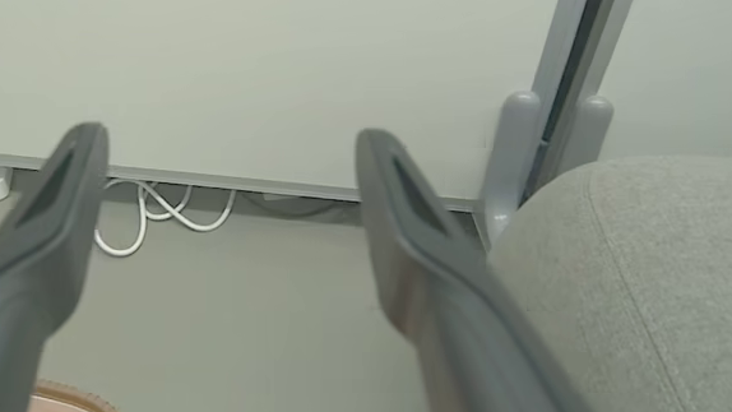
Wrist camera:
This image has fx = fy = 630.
Q1. What's the range from the camera to the point at [255, 401]?
A1. 66.3 cm

Q2. Which object, the point at [209, 38] or the point at [496, 208], has more distance to the camera?
A2. the point at [496, 208]

Q3. closer to camera: the point at [608, 237] or the point at [497, 308]?
A3. the point at [497, 308]

Q4. What's the distance to the point at [584, 46] from the camera position?
A4. 72.5 cm

Q5. What distance is the point at [302, 282] from the camera at?
A5. 79.5 cm

